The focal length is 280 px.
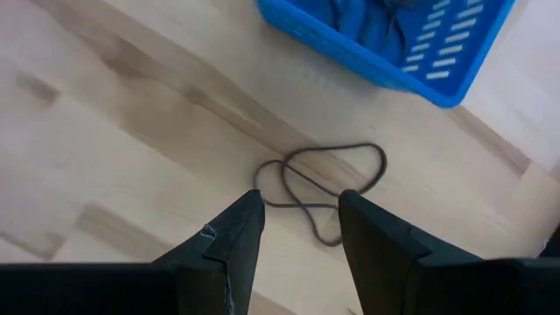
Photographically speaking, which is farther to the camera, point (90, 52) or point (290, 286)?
point (290, 286)

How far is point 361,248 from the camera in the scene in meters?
0.09

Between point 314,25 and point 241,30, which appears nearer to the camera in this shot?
point 314,25

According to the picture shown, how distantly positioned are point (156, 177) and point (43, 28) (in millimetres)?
103

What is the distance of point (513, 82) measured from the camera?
19.2cm

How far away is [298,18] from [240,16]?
6.3cm

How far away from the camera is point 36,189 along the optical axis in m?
0.16

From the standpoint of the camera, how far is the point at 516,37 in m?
0.19

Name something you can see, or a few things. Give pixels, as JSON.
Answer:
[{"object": "thin dark band", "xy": [323, 185]}]

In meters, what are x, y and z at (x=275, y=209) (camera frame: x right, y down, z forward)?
(-0.002, 0.034, 0.181)

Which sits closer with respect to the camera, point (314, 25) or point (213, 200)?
point (314, 25)

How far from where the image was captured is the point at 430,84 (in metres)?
0.14

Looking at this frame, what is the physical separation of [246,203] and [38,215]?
15.1cm

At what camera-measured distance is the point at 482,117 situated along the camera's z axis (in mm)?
191

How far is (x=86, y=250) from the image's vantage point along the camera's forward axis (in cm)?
16.9

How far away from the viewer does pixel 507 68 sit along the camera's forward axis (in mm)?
191

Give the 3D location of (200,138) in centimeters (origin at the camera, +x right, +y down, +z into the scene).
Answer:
(-4.7, -1.0, 17.2)

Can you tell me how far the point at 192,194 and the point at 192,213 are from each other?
1.1 cm
